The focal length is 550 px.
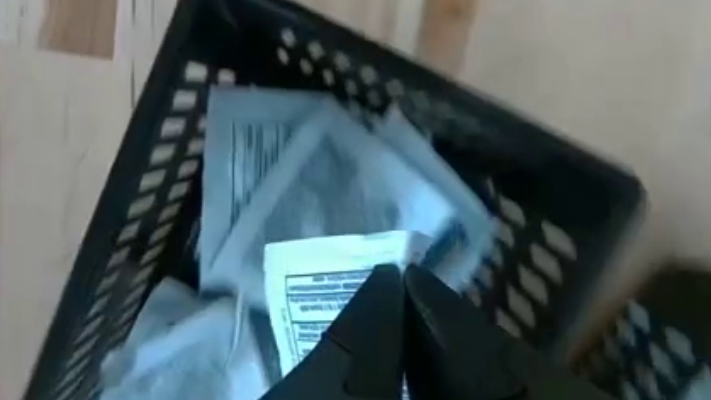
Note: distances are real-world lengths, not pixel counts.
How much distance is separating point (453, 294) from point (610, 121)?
0.393 feet

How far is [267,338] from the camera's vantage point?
0.500 ft

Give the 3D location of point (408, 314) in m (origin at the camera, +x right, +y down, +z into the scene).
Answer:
(0.008, 0.018, 0.086)

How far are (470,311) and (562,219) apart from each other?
0.222ft

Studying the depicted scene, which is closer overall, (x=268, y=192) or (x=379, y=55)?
(x=379, y=55)

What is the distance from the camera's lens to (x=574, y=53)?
174 millimetres

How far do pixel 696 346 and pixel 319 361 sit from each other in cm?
13.9

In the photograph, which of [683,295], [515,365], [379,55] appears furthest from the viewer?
[683,295]

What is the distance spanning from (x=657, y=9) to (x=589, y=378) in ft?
0.40

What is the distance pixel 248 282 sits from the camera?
5.91 inches

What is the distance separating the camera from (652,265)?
0.20 meters

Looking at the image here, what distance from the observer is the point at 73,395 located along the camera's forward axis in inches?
5.79

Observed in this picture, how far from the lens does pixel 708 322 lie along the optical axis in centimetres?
15.9

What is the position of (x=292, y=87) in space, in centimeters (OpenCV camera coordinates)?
(-1.7, -3.0, 14.7)

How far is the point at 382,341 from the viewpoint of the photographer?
73 mm

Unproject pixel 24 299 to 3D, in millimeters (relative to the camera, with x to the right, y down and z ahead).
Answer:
(-107, 32, 176)

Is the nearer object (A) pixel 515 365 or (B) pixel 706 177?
(A) pixel 515 365

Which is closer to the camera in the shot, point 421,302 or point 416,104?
point 421,302

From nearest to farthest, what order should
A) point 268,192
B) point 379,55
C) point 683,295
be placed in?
point 379,55 < point 268,192 < point 683,295

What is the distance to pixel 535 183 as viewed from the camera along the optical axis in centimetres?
14.3

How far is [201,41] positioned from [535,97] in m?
0.11

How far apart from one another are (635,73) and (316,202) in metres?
0.11

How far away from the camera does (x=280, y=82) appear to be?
0.480 ft
